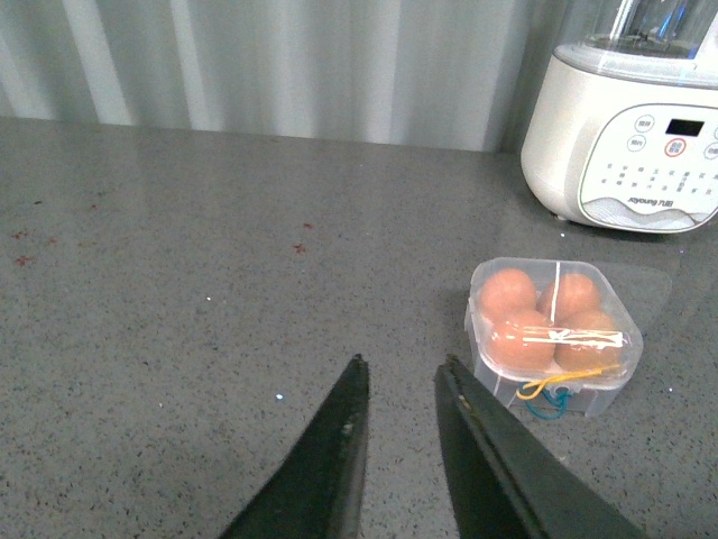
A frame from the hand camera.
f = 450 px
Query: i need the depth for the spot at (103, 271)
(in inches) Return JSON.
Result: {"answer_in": 15.7}
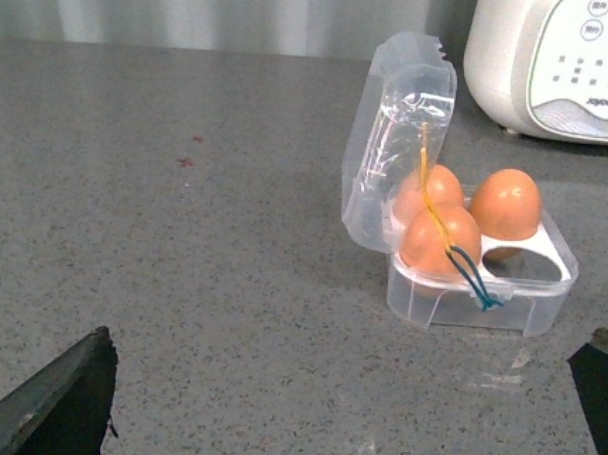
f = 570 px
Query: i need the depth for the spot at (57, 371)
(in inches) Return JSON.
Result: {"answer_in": 3.3}
